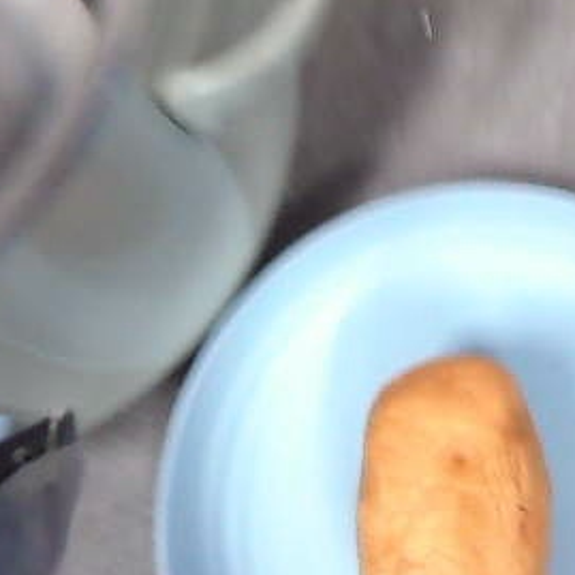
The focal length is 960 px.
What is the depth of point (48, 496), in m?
0.116
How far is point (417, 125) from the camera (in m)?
0.350
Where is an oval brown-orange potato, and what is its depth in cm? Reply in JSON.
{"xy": [456, 494], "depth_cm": 25.9}
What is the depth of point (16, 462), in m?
0.109
